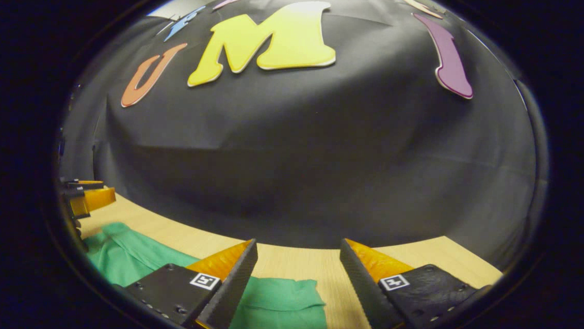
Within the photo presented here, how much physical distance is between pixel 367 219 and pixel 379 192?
0.199 feet

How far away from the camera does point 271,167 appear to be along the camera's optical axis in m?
0.275

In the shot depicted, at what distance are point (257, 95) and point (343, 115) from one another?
0.151 meters

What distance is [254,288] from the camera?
14.6cm

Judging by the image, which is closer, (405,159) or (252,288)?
(252,288)

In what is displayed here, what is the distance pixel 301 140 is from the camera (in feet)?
0.853

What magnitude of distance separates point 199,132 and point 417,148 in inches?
15.99

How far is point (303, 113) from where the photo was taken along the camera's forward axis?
25.1 cm

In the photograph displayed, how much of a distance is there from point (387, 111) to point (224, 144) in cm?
29.0

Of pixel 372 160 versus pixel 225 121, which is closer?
pixel 372 160

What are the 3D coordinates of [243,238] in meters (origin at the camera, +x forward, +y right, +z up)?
(0.303, -0.104, -0.174)

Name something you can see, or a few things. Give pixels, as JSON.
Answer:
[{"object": "shirt", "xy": [278, 310]}]

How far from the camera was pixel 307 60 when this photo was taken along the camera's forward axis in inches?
9.37

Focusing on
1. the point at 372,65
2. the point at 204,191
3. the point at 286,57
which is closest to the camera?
the point at 372,65

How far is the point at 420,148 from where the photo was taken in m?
0.222

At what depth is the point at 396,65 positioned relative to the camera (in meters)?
0.200

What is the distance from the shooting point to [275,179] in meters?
0.278

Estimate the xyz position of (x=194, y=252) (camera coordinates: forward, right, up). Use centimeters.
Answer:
(20.1, -16.4, -16.1)
